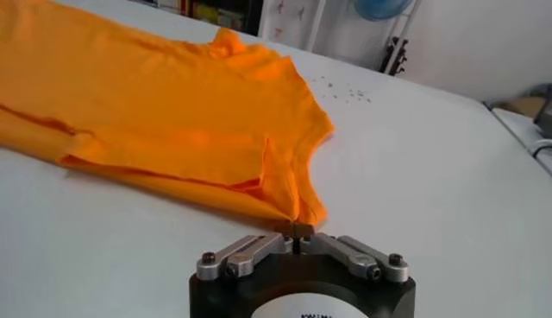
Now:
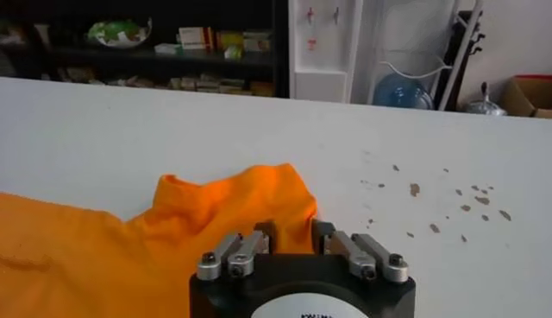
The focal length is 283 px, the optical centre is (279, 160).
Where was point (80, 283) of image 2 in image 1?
[158, 74]
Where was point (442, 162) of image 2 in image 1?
[346, 80]
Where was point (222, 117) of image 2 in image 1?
hidden
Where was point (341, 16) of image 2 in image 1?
[305, 14]
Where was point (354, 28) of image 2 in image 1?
[314, 26]
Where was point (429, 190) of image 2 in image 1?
[337, 86]
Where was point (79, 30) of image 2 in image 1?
out of view
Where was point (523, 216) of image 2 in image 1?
[376, 101]
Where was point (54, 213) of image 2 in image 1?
[128, 49]
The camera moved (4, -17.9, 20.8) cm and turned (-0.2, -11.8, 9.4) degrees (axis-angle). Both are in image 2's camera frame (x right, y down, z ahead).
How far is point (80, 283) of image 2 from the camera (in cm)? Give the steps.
Same point in image 1: (158, 74)
Lens distortion: small
Corrected for the turn = (158, 74) rotated by (0.2, 11.8, -9.4) degrees = (211, 94)
Shift in y = 94 - 283 = -189 px
Pixels from centre = 94 - 160 = -66 px
Depth = (focal length · move down - pixels from centre · move ahead) / shift = (283 · (-17.9) - (-66) · 20.8) / (-189) = (-5065.7 - (-1372.8)) / (-189) = -3692.9 / (-189) = 19.5 cm
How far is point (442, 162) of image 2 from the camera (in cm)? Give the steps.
Same point in image 1: (346, 80)
Lens distortion: small
Corrected for the turn = (346, 80) rotated by (0.2, 11.8, -9.4) degrees = (396, 58)
Shift in y = 58 - 162 = -104 px
Pixels from centre = 58 - 160 = -102 px
Depth = (focal length · move down - pixels from centre · move ahead) / shift = (283 · (-17.9) - (-102) · 20.8) / (-104) = (-5065.7 - (-2121.6)) / (-104) = -2944.1 / (-104) = 28.3 cm
